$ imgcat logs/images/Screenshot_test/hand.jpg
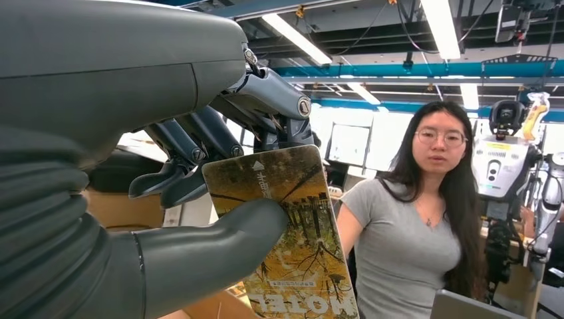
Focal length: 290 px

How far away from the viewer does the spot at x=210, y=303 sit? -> 38.8 cm
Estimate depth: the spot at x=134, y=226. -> 93.5 cm
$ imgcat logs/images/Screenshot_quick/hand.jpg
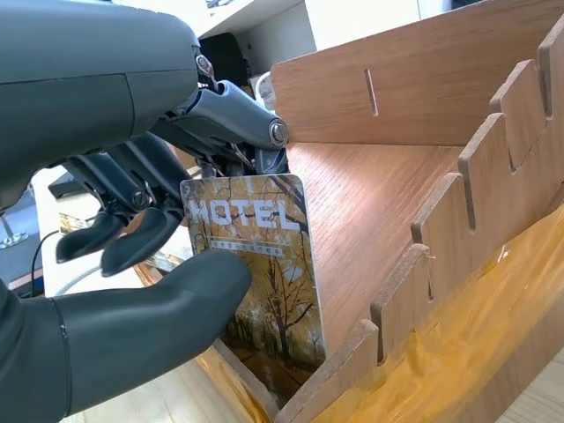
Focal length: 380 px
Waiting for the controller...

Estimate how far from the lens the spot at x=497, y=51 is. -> 20.3 cm
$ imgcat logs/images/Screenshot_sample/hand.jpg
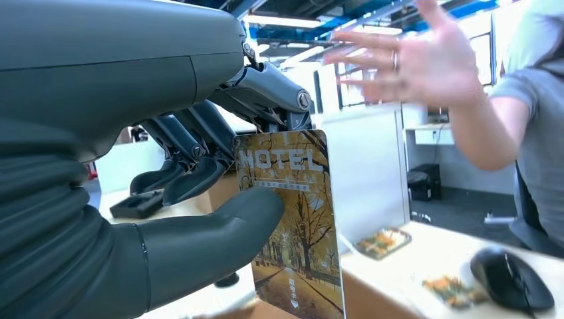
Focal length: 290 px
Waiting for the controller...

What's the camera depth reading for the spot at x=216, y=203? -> 86.9 cm
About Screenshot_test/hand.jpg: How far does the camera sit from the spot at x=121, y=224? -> 90.4 cm
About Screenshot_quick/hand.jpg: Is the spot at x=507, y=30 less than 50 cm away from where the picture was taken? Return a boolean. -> true
